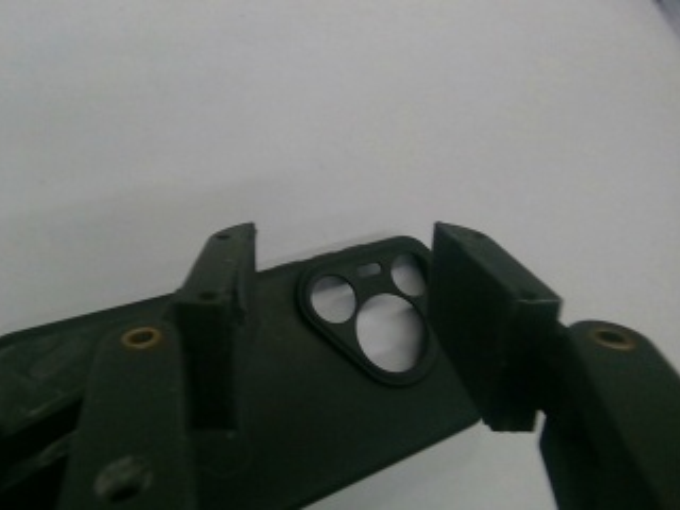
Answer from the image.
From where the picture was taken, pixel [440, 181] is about 225 millimetres away.
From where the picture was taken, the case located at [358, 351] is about 167 millimetres away.
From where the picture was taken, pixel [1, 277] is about 139 millimetres away.
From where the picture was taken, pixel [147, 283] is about 156 millimetres away.
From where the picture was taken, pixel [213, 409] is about 80 millimetres away.
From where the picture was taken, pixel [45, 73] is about 167 millimetres away.
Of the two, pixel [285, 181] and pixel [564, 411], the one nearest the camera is pixel [564, 411].
